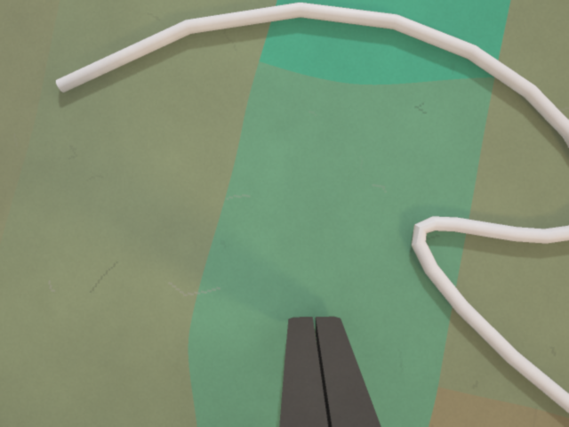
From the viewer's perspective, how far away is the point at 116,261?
0.447 ft

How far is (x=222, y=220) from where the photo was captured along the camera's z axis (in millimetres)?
135

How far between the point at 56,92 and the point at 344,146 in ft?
0.271

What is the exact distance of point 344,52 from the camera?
5.29 inches

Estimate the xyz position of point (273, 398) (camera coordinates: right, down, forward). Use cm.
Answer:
(-0.3, 4.9, 13.1)

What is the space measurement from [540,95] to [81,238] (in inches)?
5.03

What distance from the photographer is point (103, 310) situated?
136 mm

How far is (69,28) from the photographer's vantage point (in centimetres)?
14.1

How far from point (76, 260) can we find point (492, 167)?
11.5 cm

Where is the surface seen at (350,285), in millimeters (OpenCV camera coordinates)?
(18, 19, 131)

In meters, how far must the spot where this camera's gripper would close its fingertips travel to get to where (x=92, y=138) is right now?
0.080

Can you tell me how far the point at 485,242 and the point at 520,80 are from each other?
4.2 centimetres

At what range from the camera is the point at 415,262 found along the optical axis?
13.0 cm

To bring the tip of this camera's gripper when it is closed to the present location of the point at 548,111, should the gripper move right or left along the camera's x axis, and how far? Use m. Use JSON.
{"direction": "right", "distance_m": 0.059}

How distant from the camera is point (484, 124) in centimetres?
13.1

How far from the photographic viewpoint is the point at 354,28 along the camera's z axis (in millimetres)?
134

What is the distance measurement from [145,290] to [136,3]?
0.264ft

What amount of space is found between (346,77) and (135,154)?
0.062 m

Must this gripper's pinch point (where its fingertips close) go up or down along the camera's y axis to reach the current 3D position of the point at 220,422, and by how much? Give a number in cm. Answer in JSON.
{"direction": "down", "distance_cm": 2.7}

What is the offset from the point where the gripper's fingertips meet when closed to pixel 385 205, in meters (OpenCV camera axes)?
(0.019, -0.031, 0.002)

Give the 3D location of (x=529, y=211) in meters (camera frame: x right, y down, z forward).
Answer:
(0.064, -0.001, 0.129)

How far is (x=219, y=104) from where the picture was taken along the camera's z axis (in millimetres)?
136
